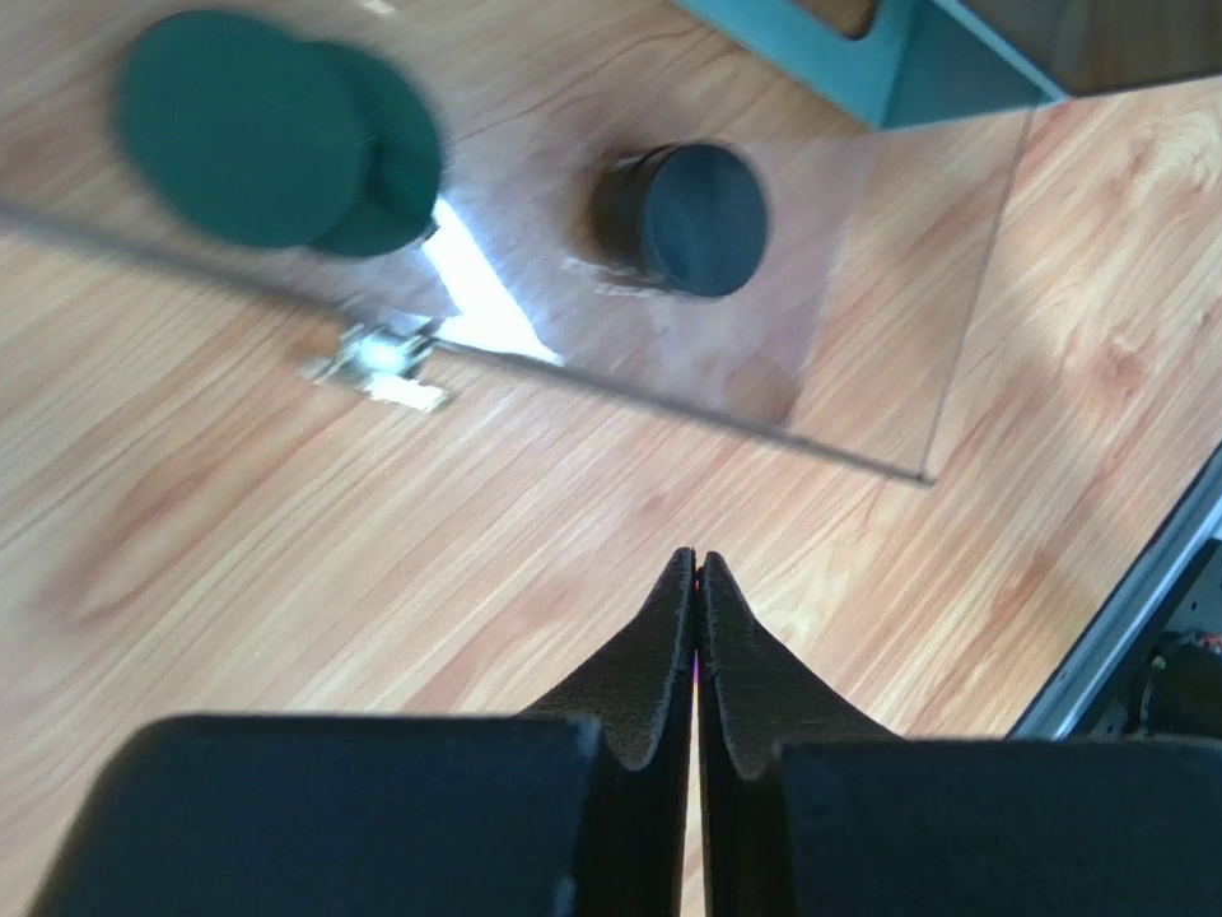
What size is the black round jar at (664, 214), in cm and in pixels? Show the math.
Physical size ≈ 6.0 cm
Opposite edges: (583, 203), (771, 229)
Size in pixels = √((771 - 583)² + (229 - 203)²) = 190 px
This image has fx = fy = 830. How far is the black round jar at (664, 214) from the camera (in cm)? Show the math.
Depth = focal length × physical size / size in pixels = 830 × 6.0 / 190 = 26.2 cm
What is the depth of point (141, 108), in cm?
18.4
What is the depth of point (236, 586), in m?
0.23
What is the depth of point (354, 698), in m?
0.25
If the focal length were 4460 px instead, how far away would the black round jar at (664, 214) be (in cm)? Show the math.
Depth = focal length × physical size / size in pixels = 4460 × 6.0 / 190 = 140.8 cm
